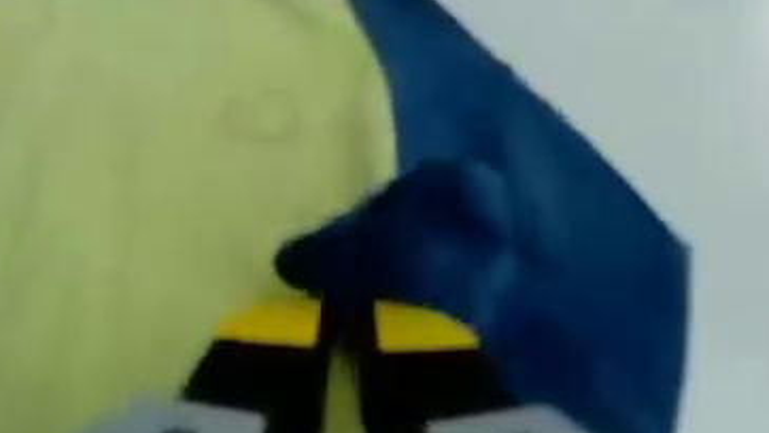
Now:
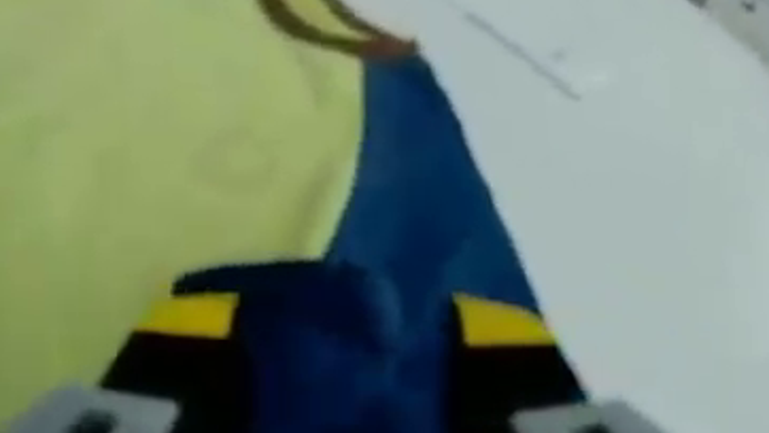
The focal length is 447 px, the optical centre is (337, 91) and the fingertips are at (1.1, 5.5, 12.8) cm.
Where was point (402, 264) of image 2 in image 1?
[470, 155]
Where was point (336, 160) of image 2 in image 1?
[361, 87]
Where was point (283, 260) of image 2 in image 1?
[357, 194]
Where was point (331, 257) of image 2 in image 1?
[406, 168]
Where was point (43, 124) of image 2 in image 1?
[37, 158]
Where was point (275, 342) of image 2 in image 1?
[395, 265]
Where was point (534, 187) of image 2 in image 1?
[545, 54]
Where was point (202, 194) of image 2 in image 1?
[239, 164]
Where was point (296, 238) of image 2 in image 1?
[358, 170]
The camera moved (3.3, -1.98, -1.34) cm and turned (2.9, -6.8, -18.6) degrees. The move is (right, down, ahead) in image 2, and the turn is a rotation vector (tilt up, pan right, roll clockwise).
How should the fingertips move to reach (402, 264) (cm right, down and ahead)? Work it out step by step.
Same point in image 1: (470, 155)
Lens distortion: small
Corrected for the turn = (470, 155) rotated by (-2.9, 6.8, 18.6) degrees = (498, 231)
Parallax in x = 498 - 402 = 96 px
Pixels from centre = 498 - 337 = 161 px
Depth = (focal length × move right - pixels from centre × move ahead) / parallax = (447 × 3.3 - 161 × (-1.34)) / 96 = (1475.1 - (-215.74)) / 96 = 1690.84 / 96 = 17.6 cm
Right of the camera ≈ 2.7 cm
Down from the camera ≈ 7.3 cm
Offset = (right, down, depth) - fingertips = (2.7, 7.3, 17.6) - (1.1, 5.5, 12.8) = (1.6, 1.8, 4.8) cm
Is that point where the fingertips would close? no
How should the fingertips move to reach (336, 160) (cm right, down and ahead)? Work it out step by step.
Same point in image 1: (361, 87)
Lens distortion: small
Corrected for the turn = (361, 87) rotated by (-2.9, 6.8, 18.6) degrees = (410, 126)
Parallax in x = 410 - 336 = 74 px
Pixels from centre = 410 - 337 = 73 px
Depth = (focal length × move right - pixels from centre × move ahead) / parallax = (447 × 3.3 - 73 × (-1.34)) / 74 = (1475.1 - (-97.82)) / 74 = 1572.92 / 74 = 21.3 cm
Right of the camera = (x - centre x) × depth / focal length = (336 - 337) × 21.3 / 447 = 0.0 cm
Down from the camera = (y - centre y) × depth / focal length = (160 - 91) × 21.3 / 447 = 3.3 cm
Offset = (right, down, depth) - fingertips = (0.0, 3.3, 21.3) - (1.1, 5.5, 12.8) = (-1.1, -2.2, 8.5) cm
Is that point where the fingertips would close? no
